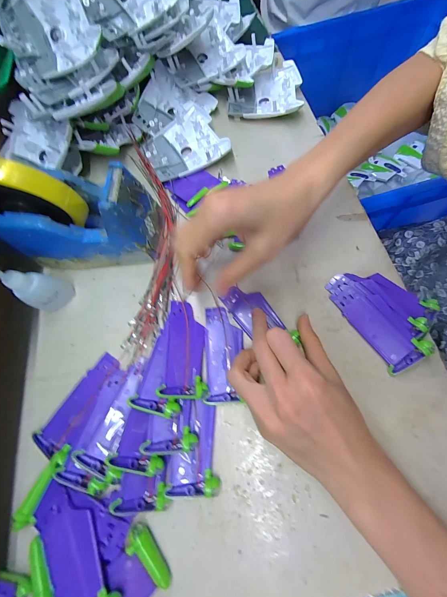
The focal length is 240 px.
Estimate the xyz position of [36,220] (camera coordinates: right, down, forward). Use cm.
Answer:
(-17.1, -7.4, 22.6)

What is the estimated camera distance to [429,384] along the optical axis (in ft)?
0.73

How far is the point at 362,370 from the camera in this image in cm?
23.5

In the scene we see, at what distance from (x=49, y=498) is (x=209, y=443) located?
0.13 meters

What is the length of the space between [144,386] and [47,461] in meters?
0.10

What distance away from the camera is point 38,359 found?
0.28 m

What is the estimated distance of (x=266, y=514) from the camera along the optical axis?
21.8 centimetres

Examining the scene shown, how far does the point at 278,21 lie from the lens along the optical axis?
1.781 ft

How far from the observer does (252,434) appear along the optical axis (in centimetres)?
23.4

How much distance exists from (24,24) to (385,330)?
0.51m

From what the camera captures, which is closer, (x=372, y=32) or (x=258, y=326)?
(x=258, y=326)

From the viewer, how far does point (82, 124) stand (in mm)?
303

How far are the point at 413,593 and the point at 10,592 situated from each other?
0.28 metres

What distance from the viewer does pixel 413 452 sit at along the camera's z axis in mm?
214

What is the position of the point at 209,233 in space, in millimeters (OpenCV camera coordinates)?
(-9, -50, 173)

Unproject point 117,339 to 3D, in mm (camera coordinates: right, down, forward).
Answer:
(-110, 39, 271)

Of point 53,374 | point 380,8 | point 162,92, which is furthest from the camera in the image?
point 380,8

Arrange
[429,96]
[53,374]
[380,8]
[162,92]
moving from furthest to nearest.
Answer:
[380,8] → [162,92] → [53,374] → [429,96]

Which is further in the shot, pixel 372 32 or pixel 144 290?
pixel 372 32

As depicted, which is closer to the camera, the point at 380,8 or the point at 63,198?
the point at 63,198

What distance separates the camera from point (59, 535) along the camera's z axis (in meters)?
0.22

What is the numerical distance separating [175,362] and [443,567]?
0.22m

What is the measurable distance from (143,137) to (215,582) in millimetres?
471
